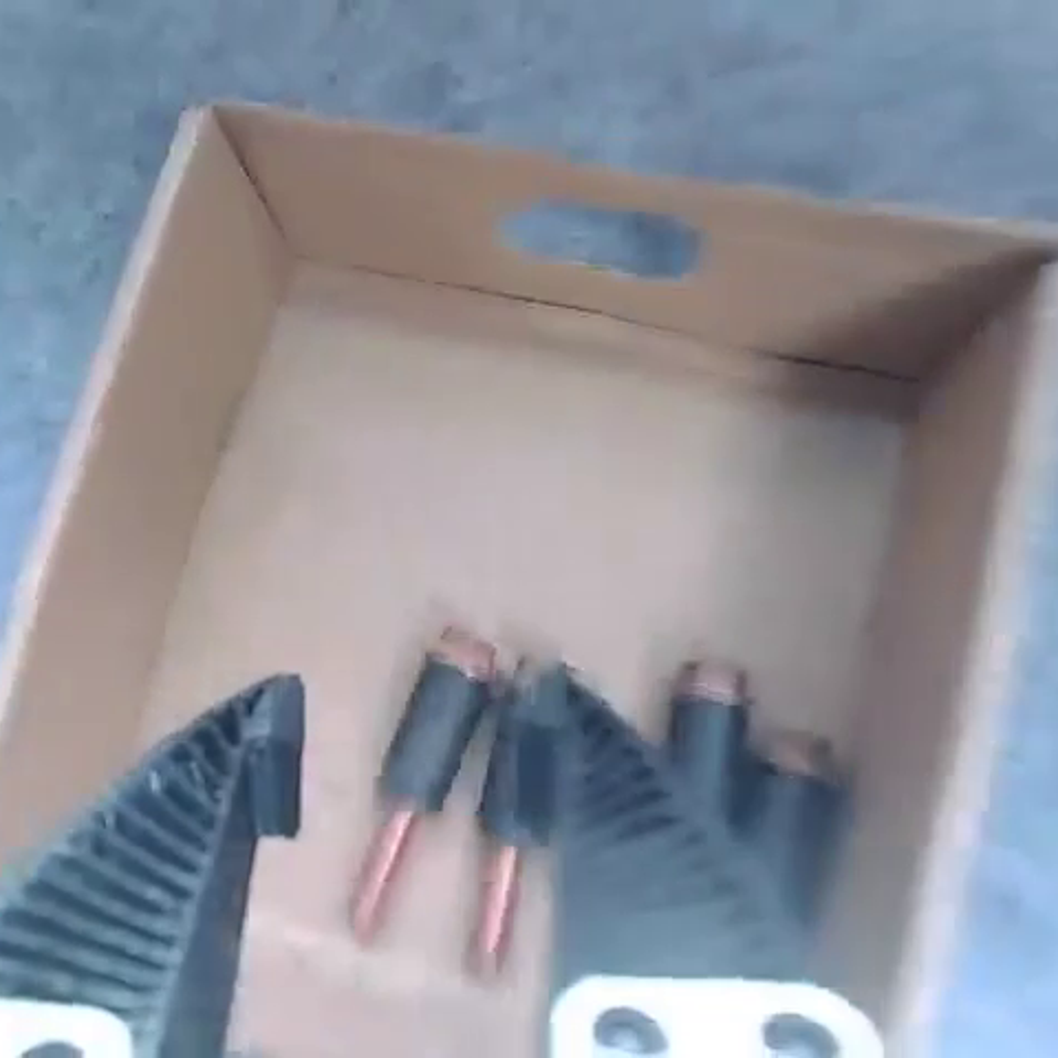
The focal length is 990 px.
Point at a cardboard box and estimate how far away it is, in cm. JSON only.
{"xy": [369, 424], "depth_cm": 27.9}
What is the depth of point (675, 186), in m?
0.210
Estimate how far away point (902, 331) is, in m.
0.236
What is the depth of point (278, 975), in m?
0.252
